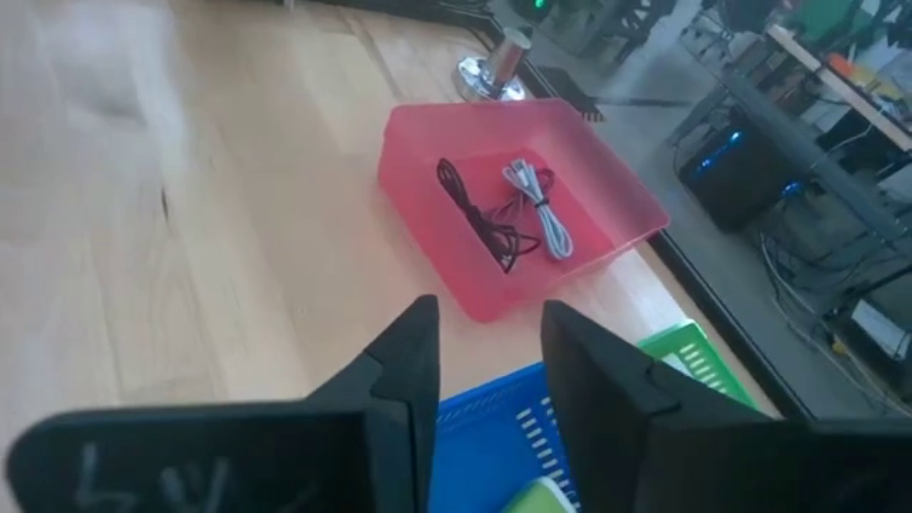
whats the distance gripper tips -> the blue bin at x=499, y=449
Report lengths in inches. 9.0 in
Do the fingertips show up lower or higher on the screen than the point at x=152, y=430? higher
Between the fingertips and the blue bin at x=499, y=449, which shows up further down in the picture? the blue bin at x=499, y=449
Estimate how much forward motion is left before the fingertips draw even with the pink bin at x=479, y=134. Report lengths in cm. 39.2 cm
